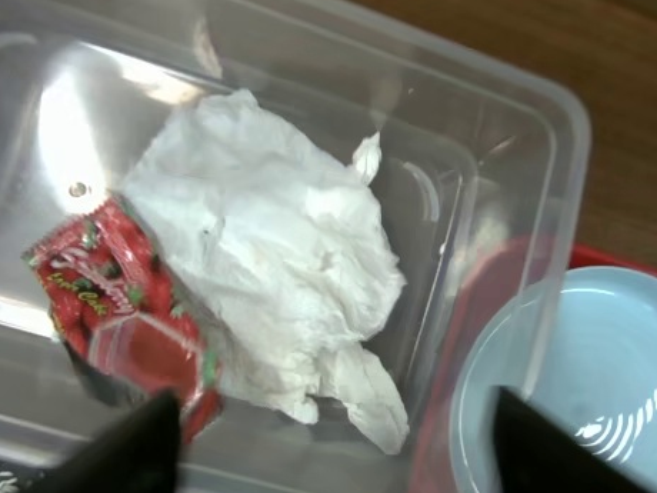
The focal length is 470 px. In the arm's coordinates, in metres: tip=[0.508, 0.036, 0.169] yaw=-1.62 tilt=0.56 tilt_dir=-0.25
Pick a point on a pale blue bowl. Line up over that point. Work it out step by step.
Pale blue bowl: pixel (640, 389)
Spot straight below the gripper: (305, 339)
Offset right in the image ≈ 0.199 m
Offset up in the image ≈ -0.034 m
Image right, in the arm's axes = (cos(yaw), sin(yaw)) = (cos(-1.62), sin(-1.62)) = (-0.049, -0.999)
Image up, in the arm's axes = (-sin(yaw), cos(yaw)) = (0.999, -0.049)
Move = offset right × image right + offset up × image up = 0.199 × (-0.049, -0.999) + (-0.034) × (0.999, -0.049) = (-0.044, -0.197) m
New position = tip + move = (0.508, 0.036) + (-0.044, -0.197) = (0.464, -0.161) m
Distance to move = √((-0.044)² + (-0.197)²) = 0.202 m
Lined up before moving (within 0.02 m)? 0.202 ≥ 0.02, so no
